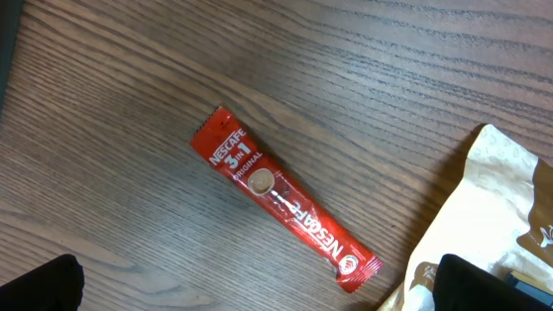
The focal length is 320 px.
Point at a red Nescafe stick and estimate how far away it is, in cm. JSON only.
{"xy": [223, 143], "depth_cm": 20.8}
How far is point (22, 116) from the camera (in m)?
0.225
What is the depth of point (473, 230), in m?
0.192
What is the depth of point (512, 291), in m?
0.069
